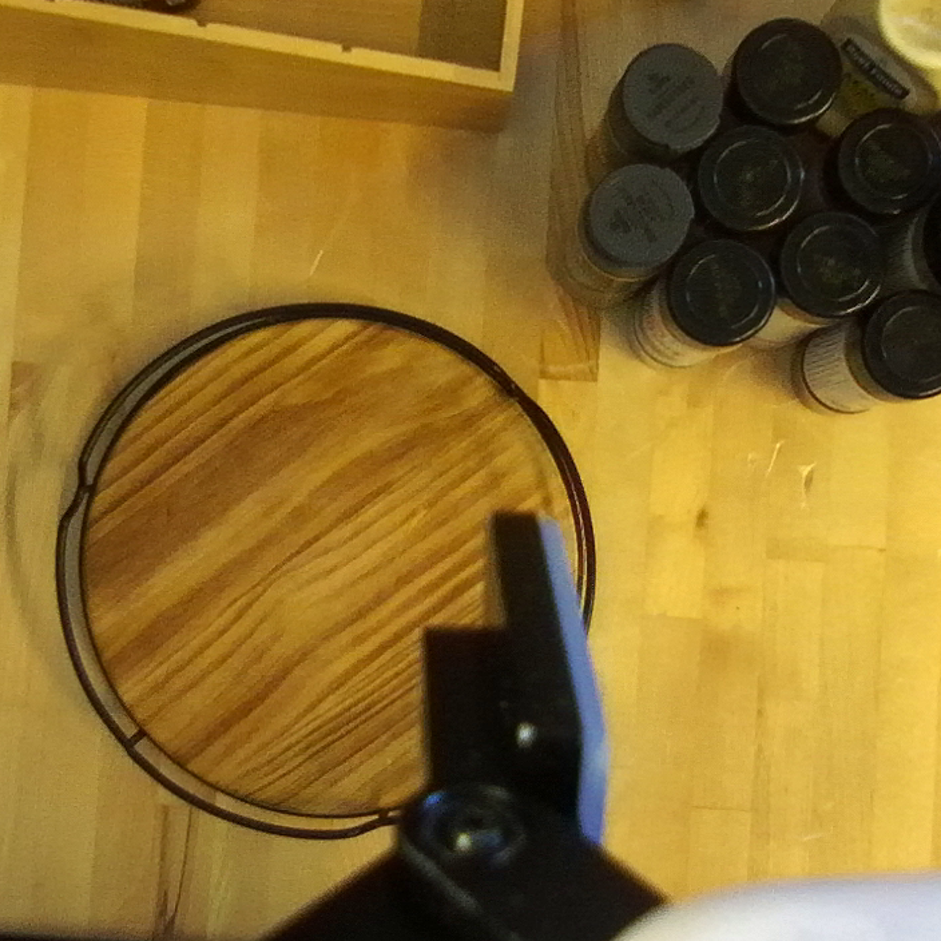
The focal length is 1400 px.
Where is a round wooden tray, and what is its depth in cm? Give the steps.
Position in the image: (305, 459)
Opposite edges: (124, 746), (484, 356)
Apparent span = √((484 - 124)² + (746 - 356)²) = 531 px
True span ≈ 24.5 cm
Distance from the camera = focal length · true span / apparent span = 1400 · 24.5 / 531 = 64.6 cm
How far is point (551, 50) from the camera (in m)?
0.676
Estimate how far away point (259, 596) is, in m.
0.647
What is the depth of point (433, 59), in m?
0.667
